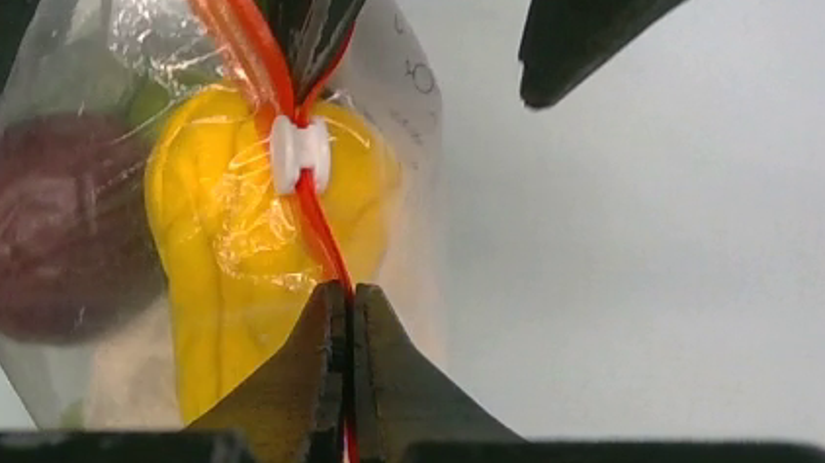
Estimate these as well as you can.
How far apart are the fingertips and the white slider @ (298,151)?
0.03 m
